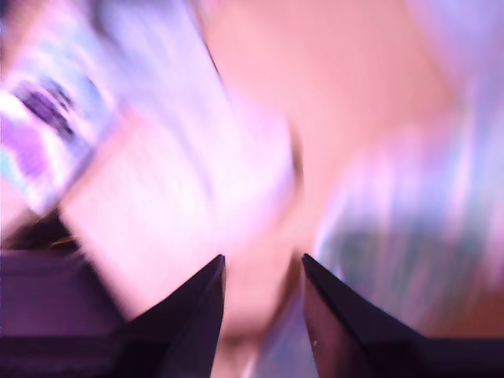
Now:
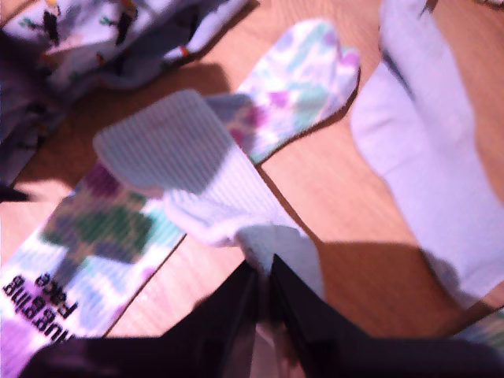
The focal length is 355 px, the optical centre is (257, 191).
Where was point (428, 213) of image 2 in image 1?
[441, 22]
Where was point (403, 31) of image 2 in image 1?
out of view
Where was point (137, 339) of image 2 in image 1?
on the gripper
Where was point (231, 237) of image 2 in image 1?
moved
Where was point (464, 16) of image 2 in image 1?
out of view
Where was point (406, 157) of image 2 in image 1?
out of view
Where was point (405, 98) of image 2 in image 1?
out of view
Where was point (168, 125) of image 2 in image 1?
out of view
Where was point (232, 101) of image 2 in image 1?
out of view
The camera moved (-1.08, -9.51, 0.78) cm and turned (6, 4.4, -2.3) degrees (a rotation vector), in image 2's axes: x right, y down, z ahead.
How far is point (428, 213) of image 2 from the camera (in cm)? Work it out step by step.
Match in image 1: (441, 22)
Lens distortion: small
With the camera's turn undone = (441, 22) rotated by (-6, -4.4, 2.3) degrees = (406, 77)
Shift in y = 77 - 213 = -136 px
Pixels from centre = 77 - 191 = -114 px
Depth = (focal length * move down - pixels from centre * move ahead) / shift = (355 * (-9.51) - (-114) * 0.78) / (-136) = (-3376.05 - (-88.92)) / (-136) = -3287.13 / (-136) = 24.2 cm
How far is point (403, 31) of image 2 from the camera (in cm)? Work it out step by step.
Match in image 1: out of view, so can't triangulate
Depth ≈ 23.1 cm
